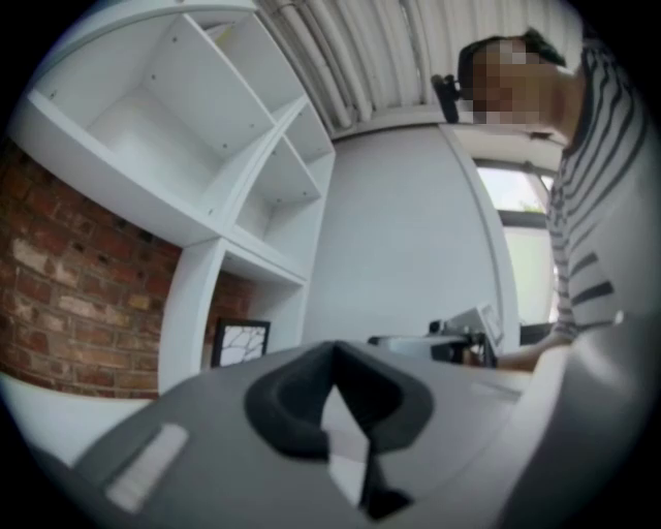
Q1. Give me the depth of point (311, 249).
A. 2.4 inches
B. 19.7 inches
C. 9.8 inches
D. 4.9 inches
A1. B

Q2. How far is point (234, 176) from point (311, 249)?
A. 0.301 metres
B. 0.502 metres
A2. A

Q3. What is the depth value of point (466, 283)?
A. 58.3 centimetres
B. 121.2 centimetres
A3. A

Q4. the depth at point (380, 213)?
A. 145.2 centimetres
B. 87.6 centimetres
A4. B

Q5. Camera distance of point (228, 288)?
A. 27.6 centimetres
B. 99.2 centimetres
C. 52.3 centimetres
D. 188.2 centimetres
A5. C

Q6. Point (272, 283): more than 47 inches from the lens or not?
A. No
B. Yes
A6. A

